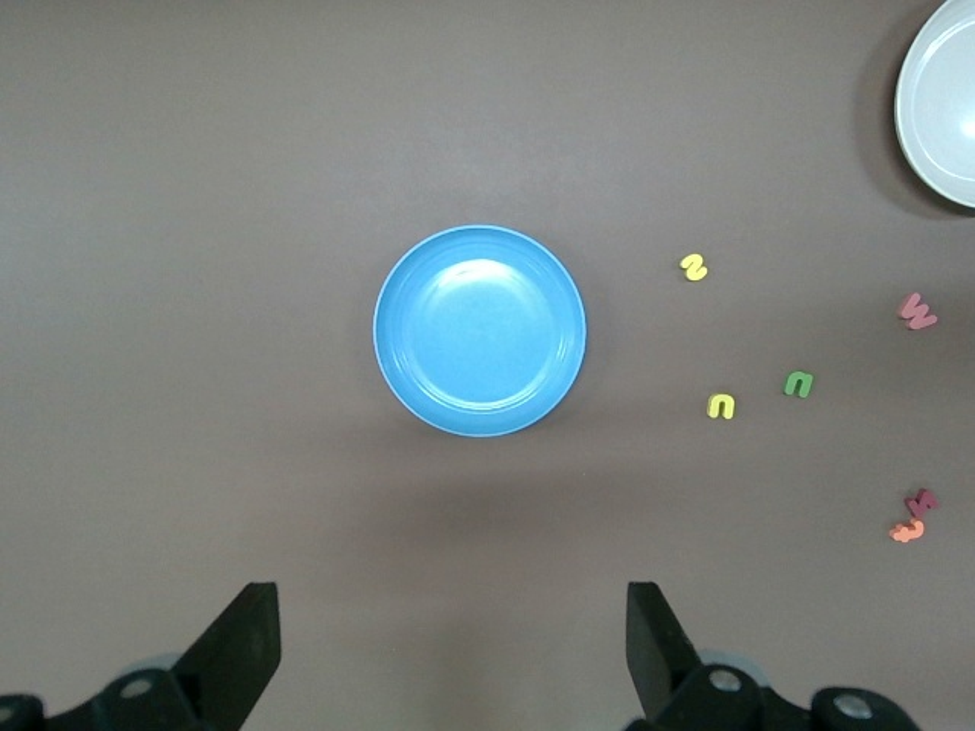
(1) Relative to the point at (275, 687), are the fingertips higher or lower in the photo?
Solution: higher
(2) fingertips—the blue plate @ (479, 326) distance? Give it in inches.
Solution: 16.3
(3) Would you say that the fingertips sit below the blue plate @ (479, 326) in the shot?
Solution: yes
